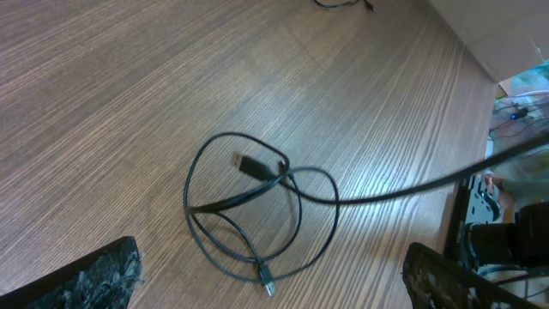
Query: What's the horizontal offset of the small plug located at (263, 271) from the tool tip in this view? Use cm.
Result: left 1.2 cm
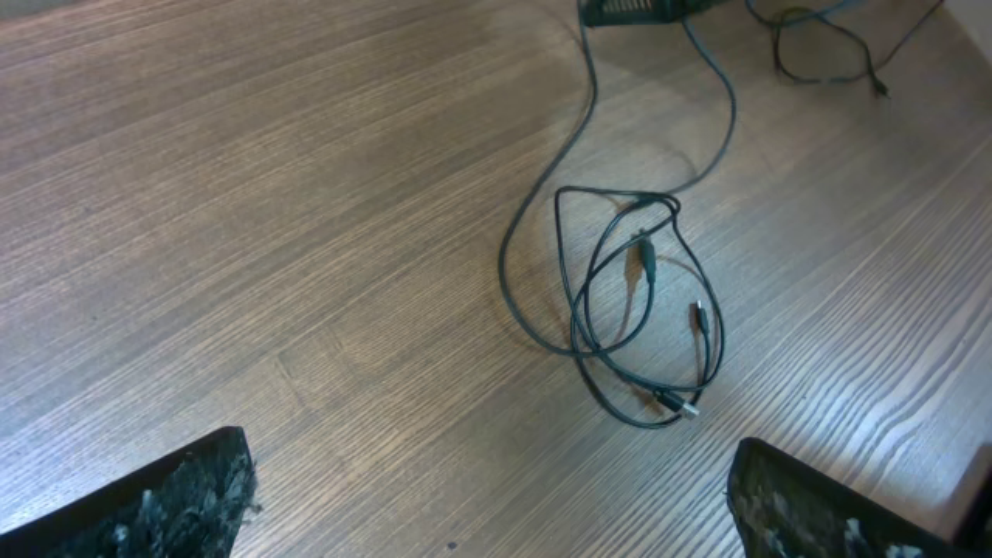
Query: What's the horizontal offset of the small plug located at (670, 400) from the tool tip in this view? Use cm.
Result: right 13.6 cm
